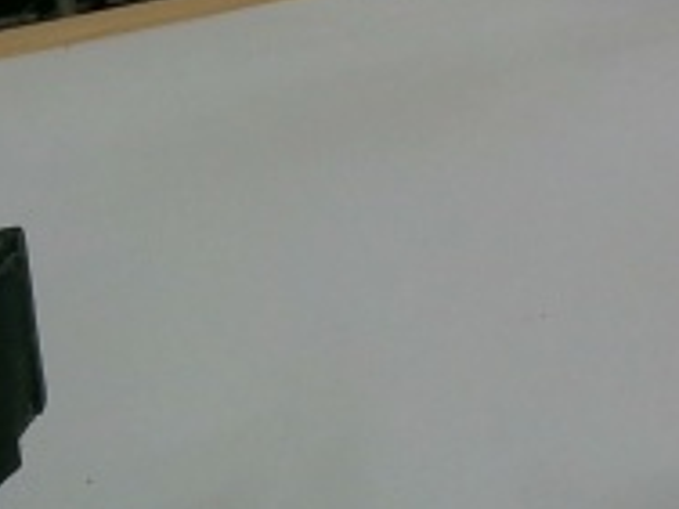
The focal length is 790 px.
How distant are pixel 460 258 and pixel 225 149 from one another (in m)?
0.113

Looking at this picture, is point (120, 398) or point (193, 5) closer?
point (120, 398)

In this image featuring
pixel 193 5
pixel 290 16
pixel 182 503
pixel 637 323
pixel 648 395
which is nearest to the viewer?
pixel 182 503

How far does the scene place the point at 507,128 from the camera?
0.326 meters

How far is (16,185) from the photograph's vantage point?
301 mm

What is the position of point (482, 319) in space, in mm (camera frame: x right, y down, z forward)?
(43, 19, 235)

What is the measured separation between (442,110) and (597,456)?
0.184m

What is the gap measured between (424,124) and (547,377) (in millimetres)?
146

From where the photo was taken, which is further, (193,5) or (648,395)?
(193,5)

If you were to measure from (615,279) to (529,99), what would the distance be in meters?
0.123

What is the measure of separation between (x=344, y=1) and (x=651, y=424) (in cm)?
32.1

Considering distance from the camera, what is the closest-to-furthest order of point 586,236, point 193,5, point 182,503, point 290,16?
point 182,503 < point 586,236 < point 290,16 < point 193,5

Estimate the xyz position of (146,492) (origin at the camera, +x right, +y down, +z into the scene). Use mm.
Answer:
(-47, 57, 191)

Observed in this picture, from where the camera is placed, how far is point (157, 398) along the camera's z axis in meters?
0.214

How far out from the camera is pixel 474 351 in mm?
224

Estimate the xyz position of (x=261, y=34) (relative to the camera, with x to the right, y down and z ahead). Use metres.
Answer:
(-0.041, -0.117, 0.413)

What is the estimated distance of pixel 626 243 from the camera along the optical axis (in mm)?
262

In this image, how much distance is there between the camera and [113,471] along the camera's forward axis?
19.7cm

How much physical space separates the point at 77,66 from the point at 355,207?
18.6 centimetres

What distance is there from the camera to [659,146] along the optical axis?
310 millimetres

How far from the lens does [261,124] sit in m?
0.334

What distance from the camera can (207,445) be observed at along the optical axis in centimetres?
20.2
